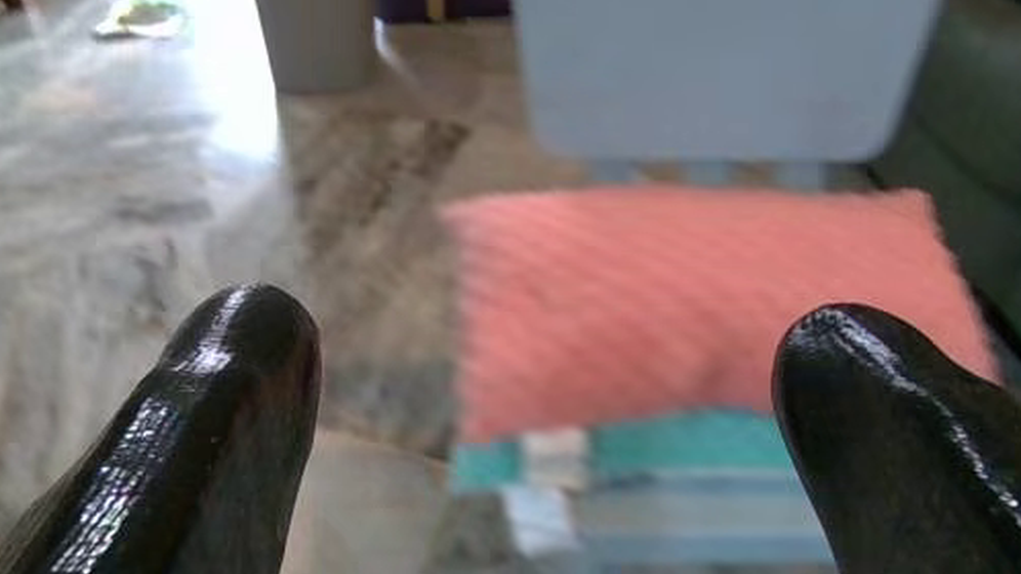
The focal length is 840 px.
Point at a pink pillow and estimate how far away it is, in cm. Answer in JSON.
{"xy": [616, 300], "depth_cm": 62.6}
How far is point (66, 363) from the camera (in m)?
1.207
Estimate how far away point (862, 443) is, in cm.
8.5
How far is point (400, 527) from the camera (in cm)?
98.7
